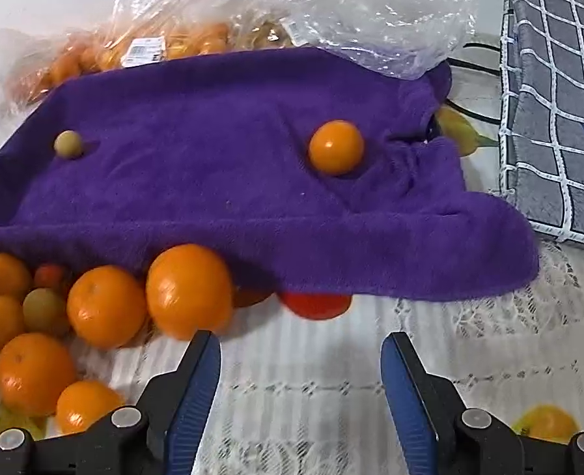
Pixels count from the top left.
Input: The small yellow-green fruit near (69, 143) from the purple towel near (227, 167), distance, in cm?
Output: 14.0cm.
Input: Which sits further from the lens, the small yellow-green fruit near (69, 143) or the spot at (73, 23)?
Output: The spot at (73, 23).
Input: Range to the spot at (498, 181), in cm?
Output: 23.4cm.
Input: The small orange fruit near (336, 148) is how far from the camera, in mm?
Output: 226mm.
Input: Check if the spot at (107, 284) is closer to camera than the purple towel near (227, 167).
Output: Yes.
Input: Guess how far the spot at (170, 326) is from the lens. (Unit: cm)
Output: 16.3cm.
